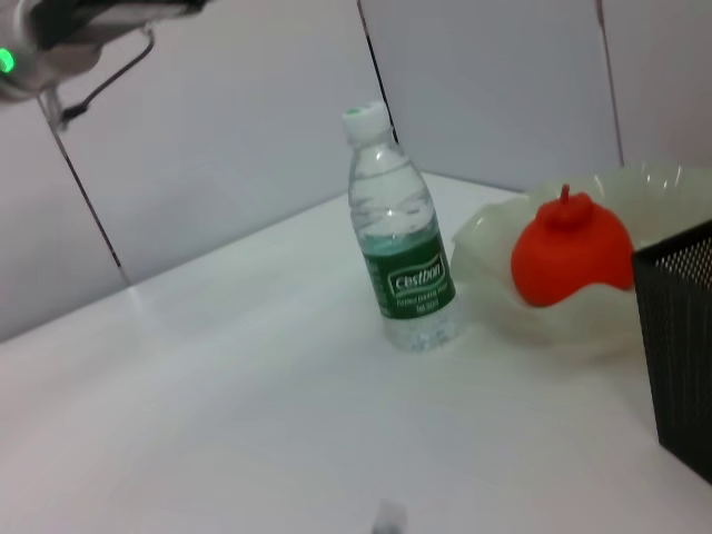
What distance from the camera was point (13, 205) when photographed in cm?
77.0

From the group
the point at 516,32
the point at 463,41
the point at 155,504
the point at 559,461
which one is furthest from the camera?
the point at 463,41

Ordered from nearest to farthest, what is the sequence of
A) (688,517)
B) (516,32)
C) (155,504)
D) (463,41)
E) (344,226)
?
(688,517)
(155,504)
(516,32)
(463,41)
(344,226)

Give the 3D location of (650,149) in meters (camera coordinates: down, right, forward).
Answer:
(-0.096, 0.232, 0.551)

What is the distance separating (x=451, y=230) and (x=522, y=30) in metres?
0.201

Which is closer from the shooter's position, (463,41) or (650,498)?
(650,498)

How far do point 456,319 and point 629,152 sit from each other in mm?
216

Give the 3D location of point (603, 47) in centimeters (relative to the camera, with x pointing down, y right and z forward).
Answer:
(-17.9, 19.4, 54.9)

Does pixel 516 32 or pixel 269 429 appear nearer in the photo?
pixel 269 429

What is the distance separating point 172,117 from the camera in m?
0.805

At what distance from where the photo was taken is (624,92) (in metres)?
0.550

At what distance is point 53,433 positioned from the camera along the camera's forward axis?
55.0 cm

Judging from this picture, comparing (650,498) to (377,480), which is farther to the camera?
(377,480)

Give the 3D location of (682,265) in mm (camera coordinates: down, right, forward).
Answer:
(-1, 146, 311)

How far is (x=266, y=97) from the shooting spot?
84.2 centimetres

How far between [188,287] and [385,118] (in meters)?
0.411

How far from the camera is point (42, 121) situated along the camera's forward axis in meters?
0.759

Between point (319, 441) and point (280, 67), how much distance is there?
21.48 inches

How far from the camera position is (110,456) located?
0.493m

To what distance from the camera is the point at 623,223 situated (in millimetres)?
543

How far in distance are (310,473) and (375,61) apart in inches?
24.45

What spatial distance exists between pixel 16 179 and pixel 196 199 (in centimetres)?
19.9

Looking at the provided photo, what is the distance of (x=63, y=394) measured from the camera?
2.003 ft
